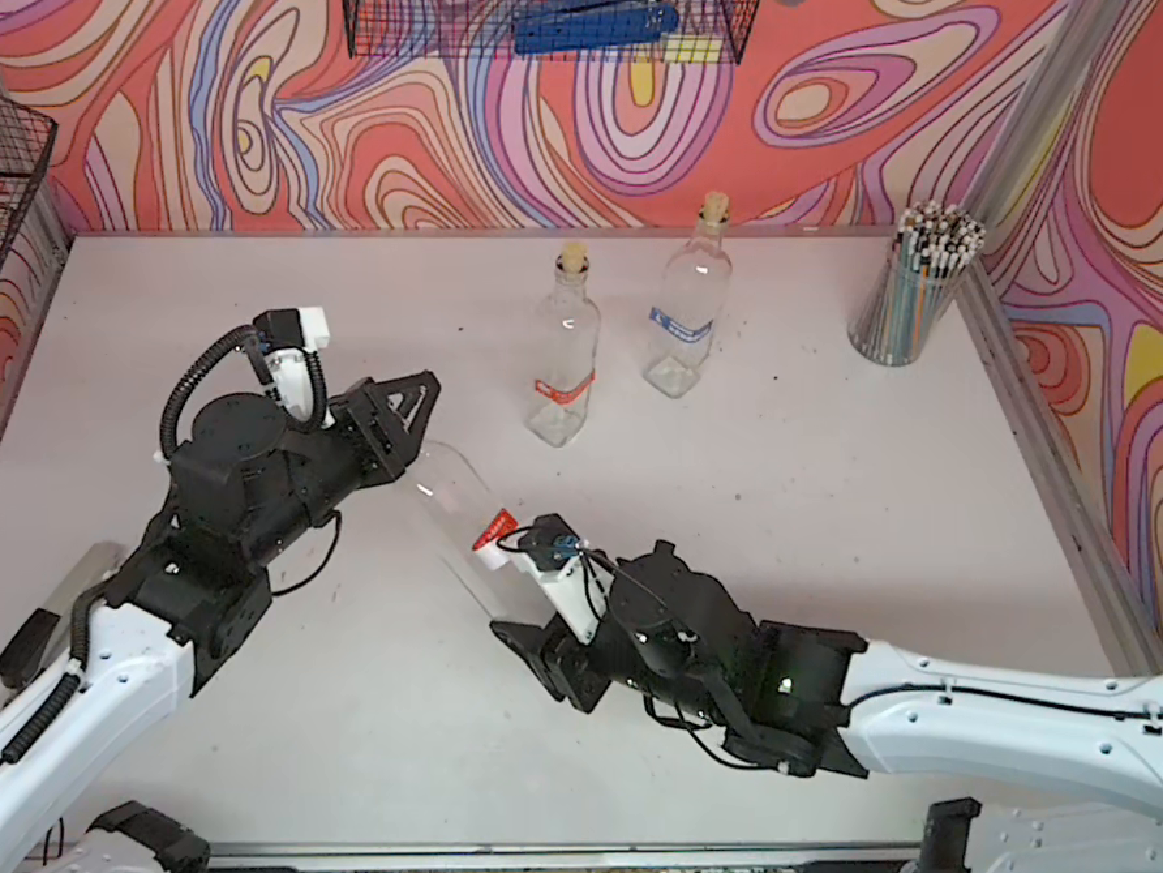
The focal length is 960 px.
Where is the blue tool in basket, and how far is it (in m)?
(597, 20), 0.922 m
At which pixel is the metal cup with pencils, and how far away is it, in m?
(892, 324), 1.057 m
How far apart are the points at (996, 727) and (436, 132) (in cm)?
85.0
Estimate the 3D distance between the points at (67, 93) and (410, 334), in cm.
48.1
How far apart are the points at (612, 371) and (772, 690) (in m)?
0.535
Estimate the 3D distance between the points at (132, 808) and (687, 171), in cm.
90.7
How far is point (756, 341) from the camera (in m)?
1.125
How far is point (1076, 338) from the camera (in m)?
1.070
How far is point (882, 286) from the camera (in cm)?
104.2
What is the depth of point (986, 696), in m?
0.520
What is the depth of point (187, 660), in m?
0.552
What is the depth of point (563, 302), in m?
0.884
